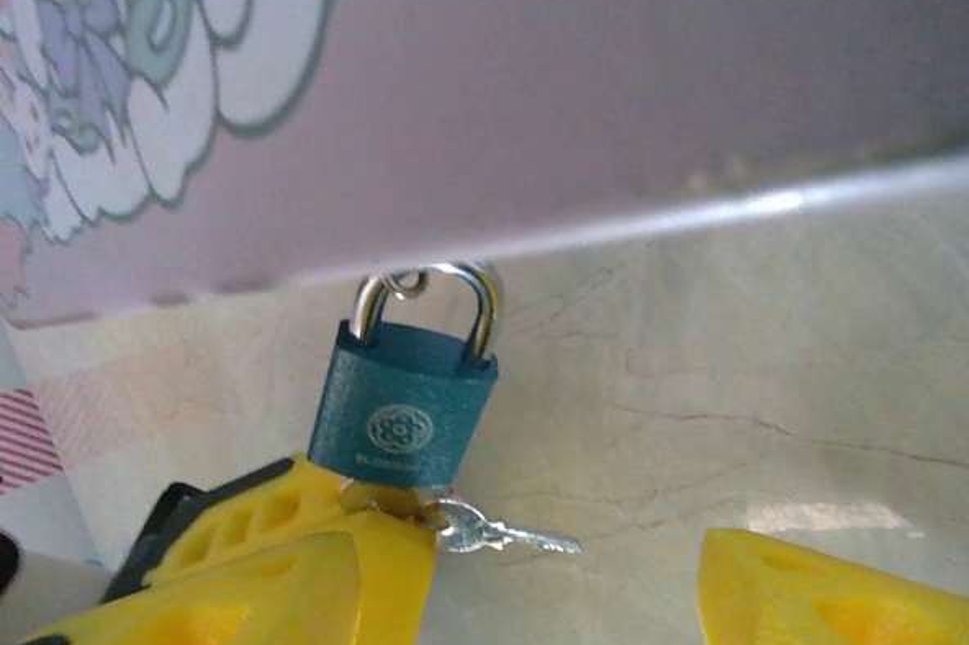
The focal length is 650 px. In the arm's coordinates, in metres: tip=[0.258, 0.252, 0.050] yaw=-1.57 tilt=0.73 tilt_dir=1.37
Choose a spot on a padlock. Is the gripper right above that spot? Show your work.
Padlock: pixel (405, 388)
Going straight down, the gripper lands at: (668, 453)
Gap right in the picture ≈ -0.023 m
Gap up in the picture ≈ 0.022 m
Picture right, in the arm's axes = (cos(yaw), sin(yaw)) = (cos(-1.57), sin(-1.57)) = (0.001, -1.000)
Picture up, in the arm's axes = (-sin(yaw), cos(yaw)) = (1.000, 0.001)
Move = gap right · picture right + gap up · picture up = -0.023 · (0.001, -1.000) + 0.022 · (1.000, 0.001) = (0.022, 0.023) m
Goal = tip + move = (0.258, 0.252) + (0.022, 0.023) = (0.280, 0.275) m
Distance to move = √(0.022² + 0.023²) = 0.032 m
Lined up (within 0.02 m)? 0.032 ≥ 0.02, so no
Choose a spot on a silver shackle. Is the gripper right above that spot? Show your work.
Silver shackle: pixel (482, 339)
Going straight down, the gripper lands at: (668, 453)
Gap right in the picture ≈ -0.018 m
Gap up in the picture ≈ 0.028 m
Picture right, in the arm's axes = (cos(yaw), sin(yaw)) = (cos(-1.57), sin(-1.57)) = (0.001, -1.000)
Picture up, in the arm's axes = (-sin(yaw), cos(yaw)) = (1.000, 0.001)
Move = gap right · picture right + gap up · picture up = -0.018 · (0.001, -1.000) + 0.028 · (1.000, 0.001) = (0.028, 0.018) m
Goal = tip + move = (0.258, 0.252) + (0.028, 0.018) = (0.286, 0.270) m
Distance to move = √(0.028² + 0.018²) = 0.033 m
Lined up (within 0.02 m)? 0.033 ≥ 0.02, so no
